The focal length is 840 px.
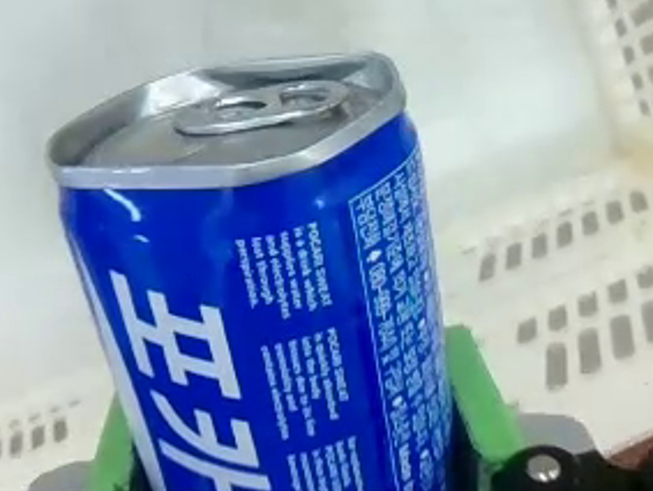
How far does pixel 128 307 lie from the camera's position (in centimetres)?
10.3

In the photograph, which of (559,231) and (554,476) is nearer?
(554,476)

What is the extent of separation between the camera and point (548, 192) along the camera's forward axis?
380 mm

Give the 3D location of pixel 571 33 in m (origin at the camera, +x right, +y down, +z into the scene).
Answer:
(0.112, -0.094, 0.360)

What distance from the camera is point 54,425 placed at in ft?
1.159

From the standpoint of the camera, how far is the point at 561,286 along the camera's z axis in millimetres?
297

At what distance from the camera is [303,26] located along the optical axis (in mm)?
352

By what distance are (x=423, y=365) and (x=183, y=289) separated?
0.035 metres

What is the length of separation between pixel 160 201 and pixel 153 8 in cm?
27.4

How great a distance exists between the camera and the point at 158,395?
10.7cm

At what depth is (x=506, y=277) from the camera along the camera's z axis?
32.4 centimetres

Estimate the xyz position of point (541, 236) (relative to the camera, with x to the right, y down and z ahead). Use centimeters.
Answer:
(8.9, -0.3, 34.2)

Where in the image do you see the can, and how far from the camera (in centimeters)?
[280,358], 10.1 centimeters

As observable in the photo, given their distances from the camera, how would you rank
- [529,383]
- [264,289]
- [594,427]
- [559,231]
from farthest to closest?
[559,231] → [529,383] → [594,427] → [264,289]

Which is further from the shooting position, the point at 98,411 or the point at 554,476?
the point at 98,411

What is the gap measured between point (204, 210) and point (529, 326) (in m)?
0.209

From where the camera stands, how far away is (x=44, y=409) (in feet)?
1.225

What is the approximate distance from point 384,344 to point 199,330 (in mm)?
23
